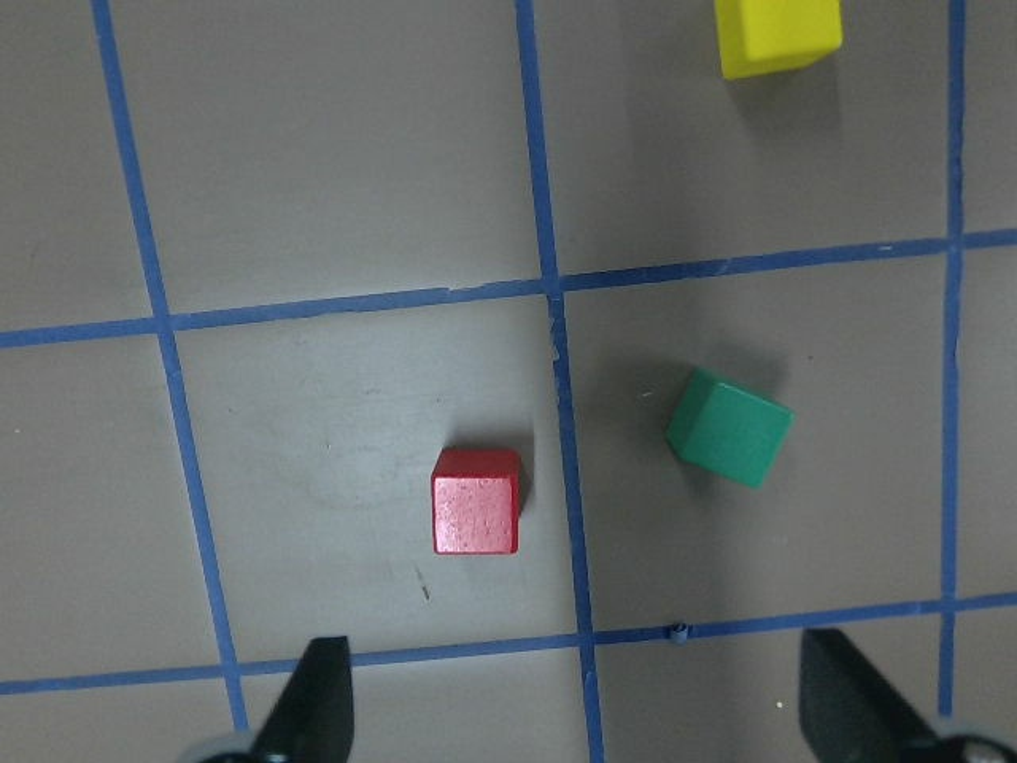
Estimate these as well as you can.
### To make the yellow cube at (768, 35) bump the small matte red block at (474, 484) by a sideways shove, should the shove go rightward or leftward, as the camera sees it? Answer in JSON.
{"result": "leftward"}

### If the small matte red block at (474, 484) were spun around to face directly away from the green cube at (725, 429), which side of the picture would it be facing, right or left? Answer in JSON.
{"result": "left"}

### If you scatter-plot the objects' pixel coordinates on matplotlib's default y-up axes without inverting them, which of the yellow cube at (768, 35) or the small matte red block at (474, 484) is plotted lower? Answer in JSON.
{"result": "the yellow cube"}

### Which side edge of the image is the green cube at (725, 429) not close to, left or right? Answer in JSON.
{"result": "left"}

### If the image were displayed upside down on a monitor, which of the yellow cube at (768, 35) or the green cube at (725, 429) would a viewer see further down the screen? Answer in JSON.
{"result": "the yellow cube"}

